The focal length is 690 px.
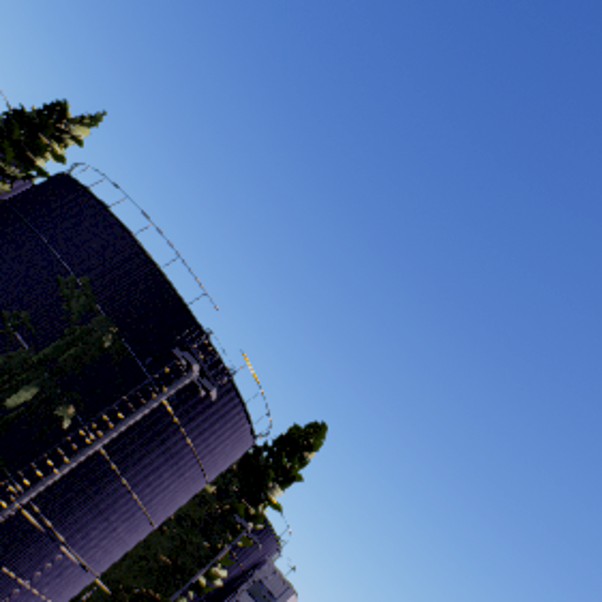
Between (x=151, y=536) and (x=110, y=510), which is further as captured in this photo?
(x=151, y=536)

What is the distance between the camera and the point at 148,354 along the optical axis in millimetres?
32408

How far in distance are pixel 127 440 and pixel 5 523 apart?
5.21 m

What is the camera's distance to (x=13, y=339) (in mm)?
31023

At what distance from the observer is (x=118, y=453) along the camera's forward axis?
32487 millimetres

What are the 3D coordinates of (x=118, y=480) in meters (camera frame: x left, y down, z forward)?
(7.55, 7.53, 32.94)

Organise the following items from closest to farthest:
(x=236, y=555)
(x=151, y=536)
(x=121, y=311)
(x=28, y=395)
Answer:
1. (x=28, y=395)
2. (x=121, y=311)
3. (x=151, y=536)
4. (x=236, y=555)

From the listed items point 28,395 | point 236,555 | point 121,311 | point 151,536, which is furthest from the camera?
point 236,555

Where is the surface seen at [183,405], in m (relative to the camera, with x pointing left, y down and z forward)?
(5.03, 4.49, 33.56)

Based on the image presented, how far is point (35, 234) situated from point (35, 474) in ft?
34.1

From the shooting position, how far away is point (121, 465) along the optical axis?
3276cm

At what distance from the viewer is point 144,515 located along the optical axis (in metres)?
35.4

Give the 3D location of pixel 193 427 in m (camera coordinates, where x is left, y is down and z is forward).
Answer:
(4.63, 5.59, 34.31)

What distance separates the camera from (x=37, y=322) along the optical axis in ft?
103

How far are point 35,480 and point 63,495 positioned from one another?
1399mm

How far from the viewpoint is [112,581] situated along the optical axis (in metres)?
42.8

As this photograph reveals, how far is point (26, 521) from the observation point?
102 ft

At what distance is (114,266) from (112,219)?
8.24ft

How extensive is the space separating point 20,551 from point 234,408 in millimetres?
10156

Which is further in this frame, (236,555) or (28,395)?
(236,555)

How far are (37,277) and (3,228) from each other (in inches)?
150

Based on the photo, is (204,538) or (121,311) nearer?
(121,311)

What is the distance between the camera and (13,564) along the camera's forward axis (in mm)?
31488
